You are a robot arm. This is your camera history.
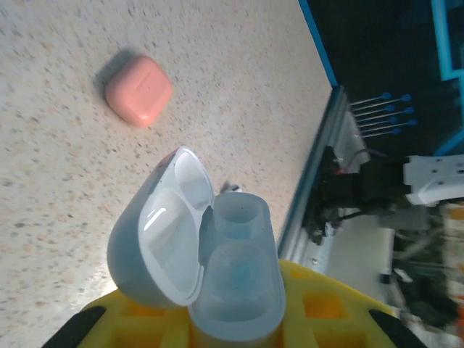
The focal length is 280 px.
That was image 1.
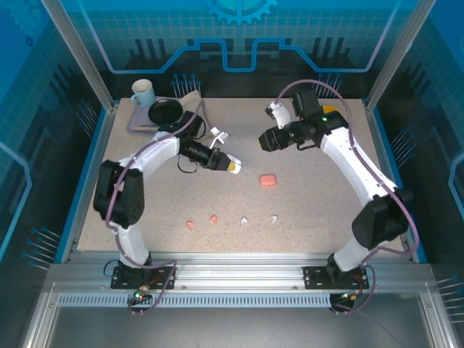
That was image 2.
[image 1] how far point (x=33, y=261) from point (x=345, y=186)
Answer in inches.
Approximately 17.6 in
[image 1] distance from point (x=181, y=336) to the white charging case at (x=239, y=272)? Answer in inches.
Approximately 0.8 in
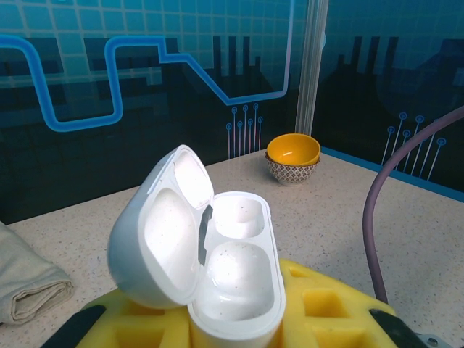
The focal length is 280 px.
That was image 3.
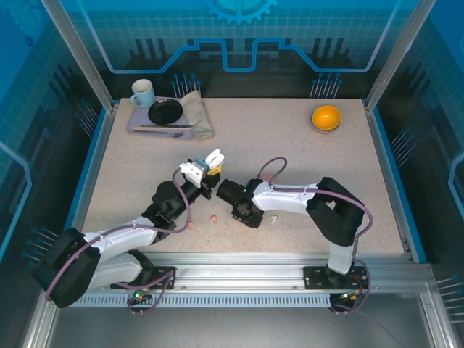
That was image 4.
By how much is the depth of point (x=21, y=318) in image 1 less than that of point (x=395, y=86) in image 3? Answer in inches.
19.3 in
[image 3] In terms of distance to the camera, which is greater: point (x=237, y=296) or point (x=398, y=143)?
Point (x=398, y=143)
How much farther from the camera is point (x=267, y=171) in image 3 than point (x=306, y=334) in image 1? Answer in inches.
24.7 in
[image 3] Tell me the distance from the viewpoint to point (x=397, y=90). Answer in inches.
Approximately 26.1 in
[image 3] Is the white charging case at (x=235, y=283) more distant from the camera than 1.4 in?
Yes
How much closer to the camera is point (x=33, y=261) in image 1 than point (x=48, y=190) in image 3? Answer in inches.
13.0 in
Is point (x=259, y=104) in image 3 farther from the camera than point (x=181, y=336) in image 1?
Yes
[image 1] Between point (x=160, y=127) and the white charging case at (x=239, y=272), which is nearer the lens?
The white charging case at (x=239, y=272)
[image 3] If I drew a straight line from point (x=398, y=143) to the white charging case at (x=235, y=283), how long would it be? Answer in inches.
Approximately 29.6 in
